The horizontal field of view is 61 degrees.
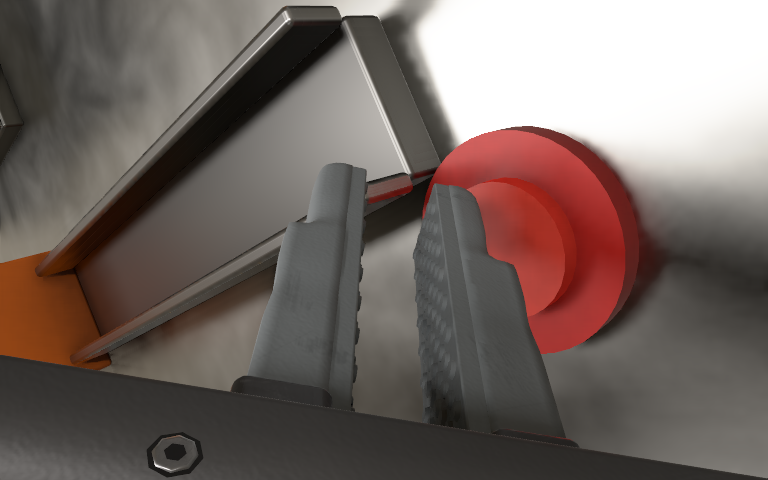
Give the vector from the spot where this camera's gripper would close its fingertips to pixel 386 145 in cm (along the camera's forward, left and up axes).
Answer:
(2.8, 0.1, 2.0)

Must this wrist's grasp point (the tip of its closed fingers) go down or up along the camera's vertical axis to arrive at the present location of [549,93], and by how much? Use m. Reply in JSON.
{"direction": "up", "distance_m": 0.030}

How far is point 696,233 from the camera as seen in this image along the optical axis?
0.477 ft

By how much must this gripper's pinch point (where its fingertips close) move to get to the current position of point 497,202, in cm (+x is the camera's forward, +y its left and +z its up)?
(1.0, -2.7, 0.3)

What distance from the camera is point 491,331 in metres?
0.104

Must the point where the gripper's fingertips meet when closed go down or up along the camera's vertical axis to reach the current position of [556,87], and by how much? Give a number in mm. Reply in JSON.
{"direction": "up", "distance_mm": 31}

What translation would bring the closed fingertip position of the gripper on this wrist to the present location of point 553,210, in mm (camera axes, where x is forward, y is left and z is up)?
(2, -39, 0)

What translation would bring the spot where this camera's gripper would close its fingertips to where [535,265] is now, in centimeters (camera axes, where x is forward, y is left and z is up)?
(0.7, -3.5, -1.3)

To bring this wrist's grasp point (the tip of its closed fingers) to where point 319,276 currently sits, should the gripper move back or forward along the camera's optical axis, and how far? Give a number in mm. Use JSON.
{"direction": "back", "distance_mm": 46}

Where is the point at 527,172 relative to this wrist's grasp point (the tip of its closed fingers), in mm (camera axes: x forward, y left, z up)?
(9, -34, 10)

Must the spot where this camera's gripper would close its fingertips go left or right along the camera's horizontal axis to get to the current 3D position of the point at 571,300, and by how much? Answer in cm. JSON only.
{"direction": "right", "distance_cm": 4.5}

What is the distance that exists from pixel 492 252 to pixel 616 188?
0.034 m

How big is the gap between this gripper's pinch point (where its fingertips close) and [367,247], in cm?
6.7

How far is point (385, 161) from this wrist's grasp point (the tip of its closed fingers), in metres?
0.034

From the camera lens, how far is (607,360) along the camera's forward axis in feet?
0.553

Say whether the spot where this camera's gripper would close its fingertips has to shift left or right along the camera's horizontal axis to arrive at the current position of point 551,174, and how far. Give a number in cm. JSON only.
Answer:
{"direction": "right", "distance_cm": 3.9}

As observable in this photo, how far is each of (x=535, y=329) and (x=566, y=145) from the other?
4.9 cm

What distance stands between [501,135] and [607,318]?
0.170 feet

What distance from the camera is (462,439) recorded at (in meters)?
0.066

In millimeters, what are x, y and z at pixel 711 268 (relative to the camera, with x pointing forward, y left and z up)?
(145, -73, -6)
